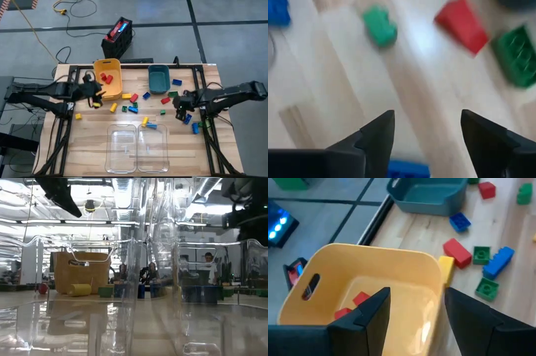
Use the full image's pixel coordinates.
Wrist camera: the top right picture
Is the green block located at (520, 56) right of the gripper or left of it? right
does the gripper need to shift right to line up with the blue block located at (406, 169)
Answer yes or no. no
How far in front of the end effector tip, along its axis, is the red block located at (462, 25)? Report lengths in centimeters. 8.3 cm
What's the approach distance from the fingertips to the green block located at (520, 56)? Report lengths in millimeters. 78 mm
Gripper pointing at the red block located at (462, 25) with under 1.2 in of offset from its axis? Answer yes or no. no
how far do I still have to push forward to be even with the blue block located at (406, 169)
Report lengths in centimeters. 2.8 cm
